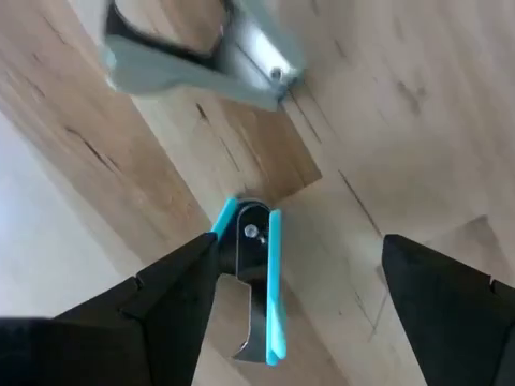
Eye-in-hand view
Input: Assuming the grey stapler near (199, 54) does not move, does the gripper need to slide leftward to line up with it? (Y/N)
Output: Y.
Input: The blue stapler remover near (252, 272) right or left of gripper?
Output: Left.
Input: Considering only the vertical axis of the image, is the blue stapler remover near (252, 272) down or up from the grey stapler near (199, 54)?
Output: Down.
